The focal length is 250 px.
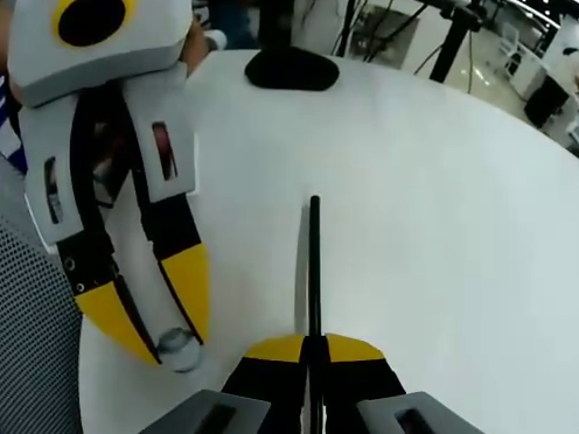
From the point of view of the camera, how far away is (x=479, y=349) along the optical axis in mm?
118

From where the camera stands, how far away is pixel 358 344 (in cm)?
9.0

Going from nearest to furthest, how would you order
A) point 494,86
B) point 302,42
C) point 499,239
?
point 499,239 → point 302,42 → point 494,86

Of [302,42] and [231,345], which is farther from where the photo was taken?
[302,42]

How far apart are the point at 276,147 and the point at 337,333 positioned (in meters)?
0.143

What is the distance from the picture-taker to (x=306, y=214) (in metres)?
0.165

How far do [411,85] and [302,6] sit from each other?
4.396 feet

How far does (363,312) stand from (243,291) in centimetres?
7.2

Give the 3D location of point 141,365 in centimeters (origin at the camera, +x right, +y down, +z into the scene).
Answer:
(-9.2, 9.0, 11.1)

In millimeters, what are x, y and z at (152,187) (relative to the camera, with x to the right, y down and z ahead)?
(-57, -12, 91)

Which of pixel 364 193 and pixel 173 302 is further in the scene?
pixel 364 193

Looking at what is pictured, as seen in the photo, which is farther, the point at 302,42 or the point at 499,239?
the point at 302,42

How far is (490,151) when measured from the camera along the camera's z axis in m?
0.218

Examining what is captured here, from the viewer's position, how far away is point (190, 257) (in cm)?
10.1

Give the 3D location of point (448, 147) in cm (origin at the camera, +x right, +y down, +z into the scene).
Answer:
(16.3, -7.2, 21.0)

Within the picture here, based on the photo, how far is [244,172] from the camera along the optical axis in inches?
7.08

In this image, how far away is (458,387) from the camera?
0.106 metres

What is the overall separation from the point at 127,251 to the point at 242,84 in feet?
0.656

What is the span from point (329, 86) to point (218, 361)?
25.9 centimetres

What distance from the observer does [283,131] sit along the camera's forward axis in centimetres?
20.2

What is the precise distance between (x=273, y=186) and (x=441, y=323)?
0.497ft

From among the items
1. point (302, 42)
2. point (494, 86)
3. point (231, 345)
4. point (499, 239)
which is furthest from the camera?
point (494, 86)

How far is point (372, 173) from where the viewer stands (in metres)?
0.185
